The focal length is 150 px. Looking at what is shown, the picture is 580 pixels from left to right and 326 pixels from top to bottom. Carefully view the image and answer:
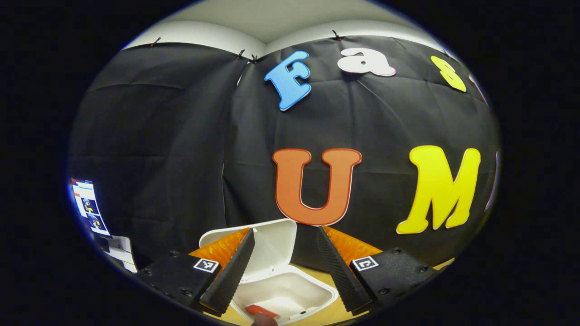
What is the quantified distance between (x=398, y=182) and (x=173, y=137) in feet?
2.954

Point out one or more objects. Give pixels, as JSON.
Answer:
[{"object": "white desktop bin", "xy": [290, 290]}, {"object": "lit screen", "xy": [88, 206]}]

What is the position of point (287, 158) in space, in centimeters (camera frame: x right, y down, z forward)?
(-0.5, -3.3, 52.7)

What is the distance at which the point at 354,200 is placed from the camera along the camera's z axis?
402 millimetres

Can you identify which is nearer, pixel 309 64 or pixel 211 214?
pixel 309 64

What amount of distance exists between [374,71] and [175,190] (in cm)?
101.8

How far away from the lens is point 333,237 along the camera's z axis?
113 mm

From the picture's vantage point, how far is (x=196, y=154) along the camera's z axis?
0.585 metres

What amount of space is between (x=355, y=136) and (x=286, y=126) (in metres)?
0.264

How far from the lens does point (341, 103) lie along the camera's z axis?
434mm

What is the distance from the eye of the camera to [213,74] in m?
0.581

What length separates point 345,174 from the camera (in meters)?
0.423

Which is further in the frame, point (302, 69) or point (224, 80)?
point (224, 80)

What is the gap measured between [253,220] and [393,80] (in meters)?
0.869

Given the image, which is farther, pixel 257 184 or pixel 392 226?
pixel 257 184

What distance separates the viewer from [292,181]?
20.15 inches

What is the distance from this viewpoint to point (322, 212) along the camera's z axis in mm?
450

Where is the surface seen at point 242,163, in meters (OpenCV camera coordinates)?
(-0.204, -0.014, 0.612)
